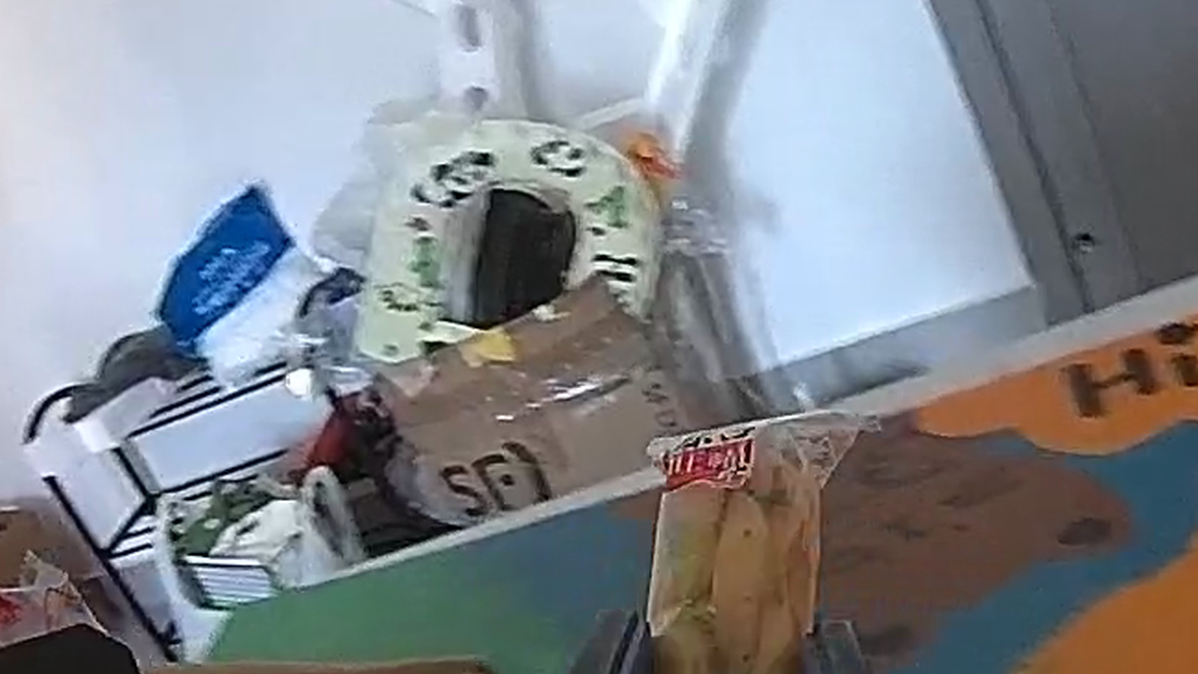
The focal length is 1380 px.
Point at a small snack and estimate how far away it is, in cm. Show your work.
Position in the image: (737, 538)
Endpoints: (646, 610), (812, 618)
Size in pixels = √((812 - 646)² + (618 - 610)²) = 166 px
Actual size ≈ 1.7 cm
Distance = focal length · actual size / size in pixels = 1380 · 1.7 / 166 = 14.1 cm
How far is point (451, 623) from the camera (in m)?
0.536
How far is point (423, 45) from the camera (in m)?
1.947
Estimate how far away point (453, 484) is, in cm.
187.6
